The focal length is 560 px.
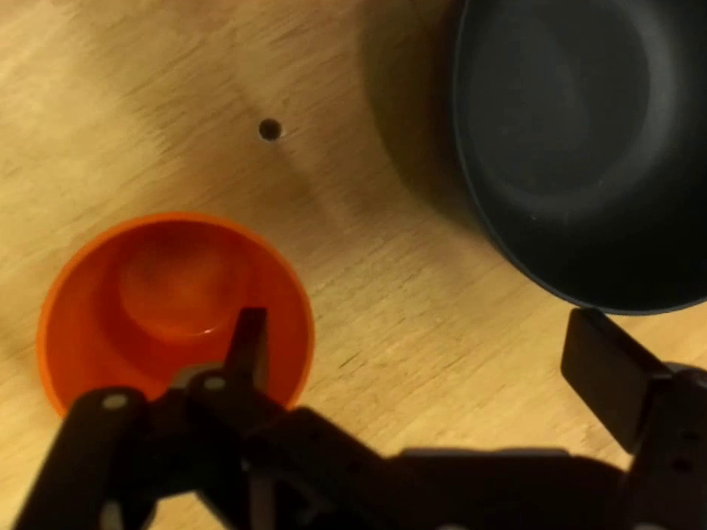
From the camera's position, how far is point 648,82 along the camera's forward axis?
27.3cm

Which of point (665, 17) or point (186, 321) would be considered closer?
point (186, 321)

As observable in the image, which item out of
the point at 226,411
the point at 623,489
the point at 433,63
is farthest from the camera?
the point at 433,63

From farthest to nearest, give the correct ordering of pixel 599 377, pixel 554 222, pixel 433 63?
pixel 554 222, pixel 433 63, pixel 599 377

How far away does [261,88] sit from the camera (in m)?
0.23

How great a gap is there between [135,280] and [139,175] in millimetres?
44

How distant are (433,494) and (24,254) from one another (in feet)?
0.67

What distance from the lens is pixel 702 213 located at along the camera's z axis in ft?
0.85

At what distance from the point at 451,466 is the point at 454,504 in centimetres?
1.8

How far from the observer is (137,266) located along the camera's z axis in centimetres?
22.6

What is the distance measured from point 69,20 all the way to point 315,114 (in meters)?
0.10

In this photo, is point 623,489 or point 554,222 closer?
point 623,489

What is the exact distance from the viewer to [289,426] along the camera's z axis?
93 mm

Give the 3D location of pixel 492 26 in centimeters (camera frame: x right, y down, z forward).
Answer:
(6.0, -10.4, 24.7)

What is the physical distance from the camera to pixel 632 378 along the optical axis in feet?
0.44

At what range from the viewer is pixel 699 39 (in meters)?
0.26

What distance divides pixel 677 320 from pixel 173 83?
0.923 feet

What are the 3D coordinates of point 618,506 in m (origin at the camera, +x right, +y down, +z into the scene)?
(0.035, 0.032, 0.077)

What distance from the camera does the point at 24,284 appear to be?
0.22 metres

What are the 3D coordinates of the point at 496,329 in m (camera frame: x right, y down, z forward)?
(0.071, 0.032, 0.283)

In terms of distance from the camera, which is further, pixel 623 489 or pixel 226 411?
pixel 226 411

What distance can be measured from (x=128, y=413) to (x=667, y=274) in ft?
0.74

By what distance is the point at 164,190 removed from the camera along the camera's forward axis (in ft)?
0.74
